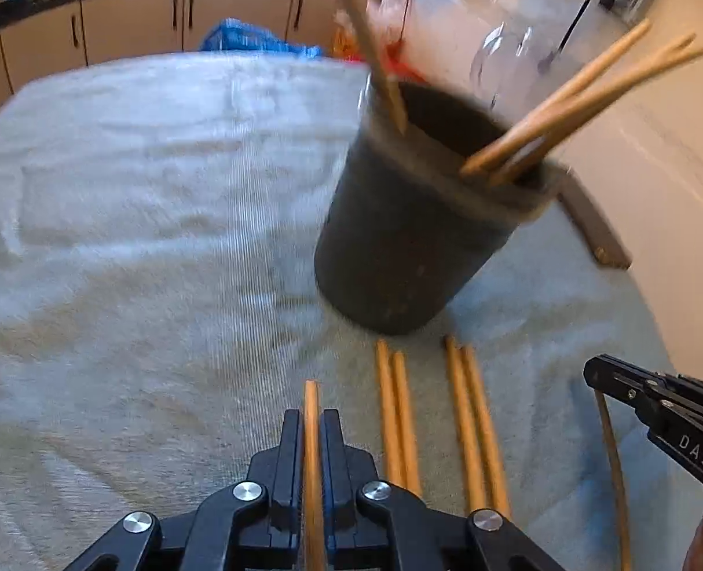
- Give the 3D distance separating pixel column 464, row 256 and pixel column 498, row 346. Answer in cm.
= 9.4
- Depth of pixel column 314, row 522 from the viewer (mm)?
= 101
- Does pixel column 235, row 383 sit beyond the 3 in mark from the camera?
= yep
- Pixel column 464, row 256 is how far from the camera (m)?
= 0.131
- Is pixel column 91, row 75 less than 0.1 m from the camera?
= nope
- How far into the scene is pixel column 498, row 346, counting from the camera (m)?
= 0.198
